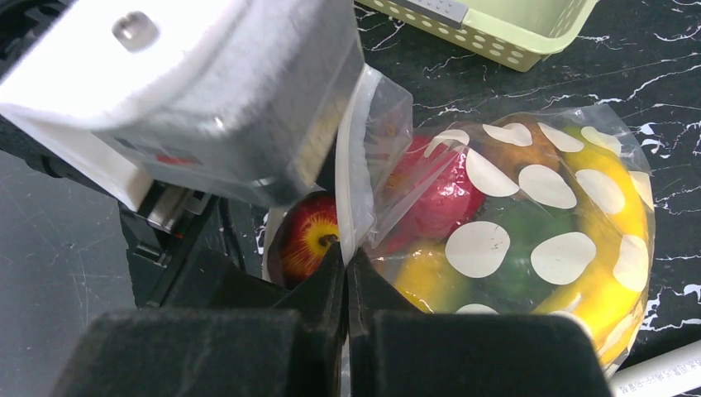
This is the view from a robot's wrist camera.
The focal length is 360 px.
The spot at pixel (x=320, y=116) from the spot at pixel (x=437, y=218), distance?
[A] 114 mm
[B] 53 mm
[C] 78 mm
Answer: A
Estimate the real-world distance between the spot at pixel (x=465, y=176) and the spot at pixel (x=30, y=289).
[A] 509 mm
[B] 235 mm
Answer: A
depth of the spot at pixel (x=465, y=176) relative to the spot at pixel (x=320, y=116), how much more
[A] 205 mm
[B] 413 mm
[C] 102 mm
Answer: C
